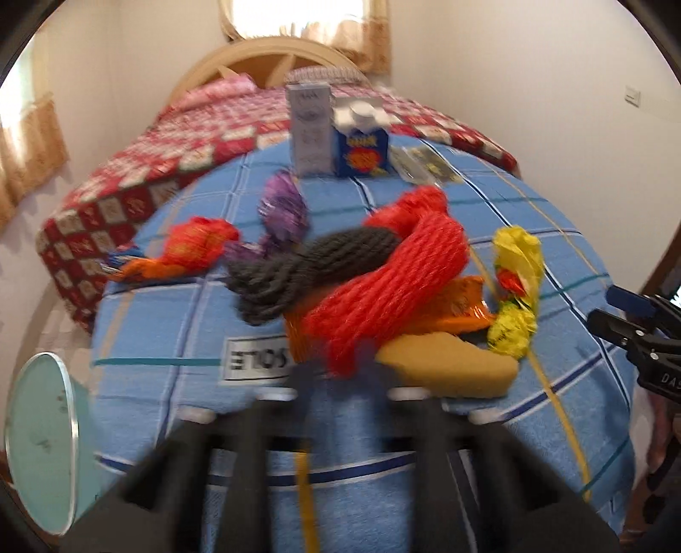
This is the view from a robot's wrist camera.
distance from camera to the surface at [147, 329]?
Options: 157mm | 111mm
157mm
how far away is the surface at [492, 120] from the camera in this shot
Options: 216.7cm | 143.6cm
143.6cm
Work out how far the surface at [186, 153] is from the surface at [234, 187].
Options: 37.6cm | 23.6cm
37.6cm
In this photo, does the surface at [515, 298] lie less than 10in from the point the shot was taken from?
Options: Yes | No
Yes
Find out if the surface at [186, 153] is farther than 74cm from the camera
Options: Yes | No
No
